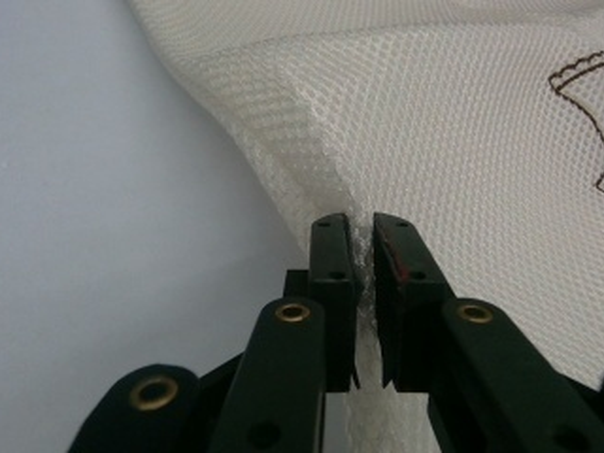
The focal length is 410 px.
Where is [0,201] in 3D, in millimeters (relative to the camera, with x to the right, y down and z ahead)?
(-104, -9, 146)

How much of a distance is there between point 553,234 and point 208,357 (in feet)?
0.487

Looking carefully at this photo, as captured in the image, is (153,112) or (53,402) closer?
(53,402)

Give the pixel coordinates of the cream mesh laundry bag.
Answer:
(486, 170)

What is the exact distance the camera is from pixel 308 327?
0.069 meters

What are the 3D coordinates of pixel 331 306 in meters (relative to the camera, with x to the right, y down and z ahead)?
(0.006, 0.015, 0.079)

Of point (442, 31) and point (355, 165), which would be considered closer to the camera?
point (355, 165)

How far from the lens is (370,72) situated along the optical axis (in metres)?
0.158

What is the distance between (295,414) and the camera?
0.171ft

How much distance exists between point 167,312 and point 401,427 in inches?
3.10

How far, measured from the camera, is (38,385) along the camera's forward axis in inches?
4.66

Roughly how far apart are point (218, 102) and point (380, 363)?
4.20 inches

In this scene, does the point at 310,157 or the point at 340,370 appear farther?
the point at 310,157

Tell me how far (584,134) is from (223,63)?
170 millimetres

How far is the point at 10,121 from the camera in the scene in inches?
6.42

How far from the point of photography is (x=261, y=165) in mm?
140

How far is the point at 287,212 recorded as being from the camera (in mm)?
135

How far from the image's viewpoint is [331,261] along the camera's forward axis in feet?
0.281
